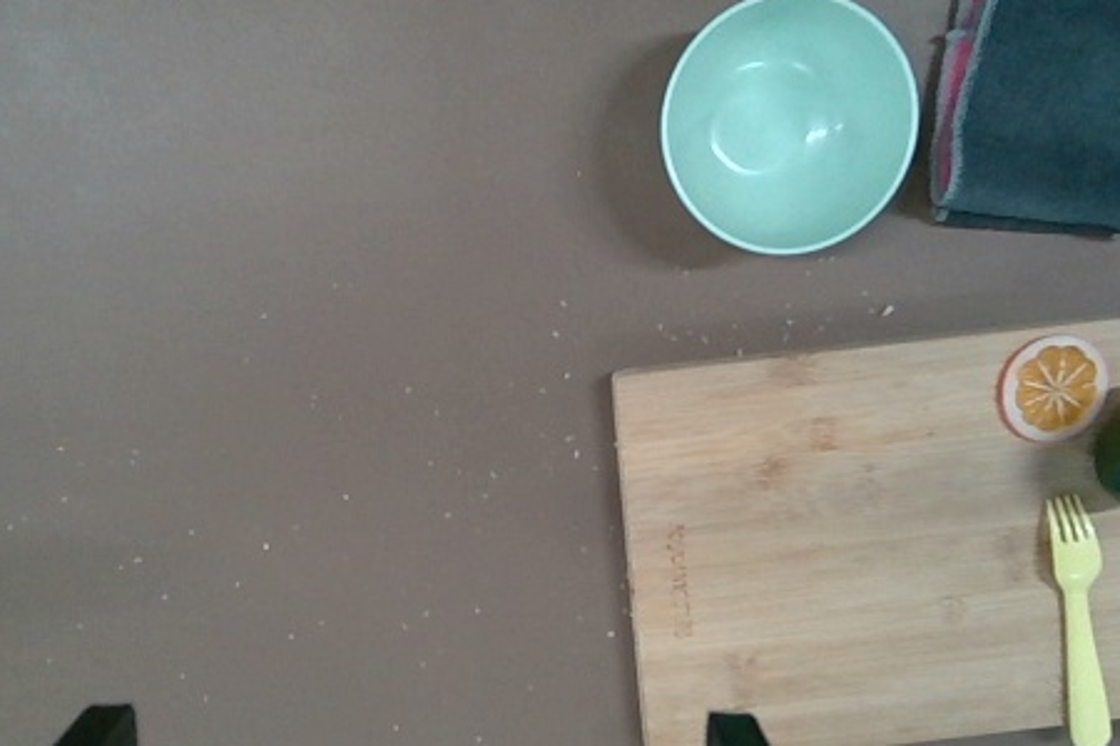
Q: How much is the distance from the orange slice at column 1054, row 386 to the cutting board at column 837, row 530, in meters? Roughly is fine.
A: It's about 0.14 meters.
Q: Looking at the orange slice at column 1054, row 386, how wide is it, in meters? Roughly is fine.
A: 0.06 meters, roughly.
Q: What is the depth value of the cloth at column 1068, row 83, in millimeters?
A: I'd estimate 474 millimeters.
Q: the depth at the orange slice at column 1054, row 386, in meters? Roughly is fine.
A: 0.51 meters, roughly.
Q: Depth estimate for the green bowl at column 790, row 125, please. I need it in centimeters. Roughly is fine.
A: The camera is 48 centimeters from the green bowl at column 790, row 125.
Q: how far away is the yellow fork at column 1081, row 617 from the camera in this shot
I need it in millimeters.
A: 534 millimeters from the camera.
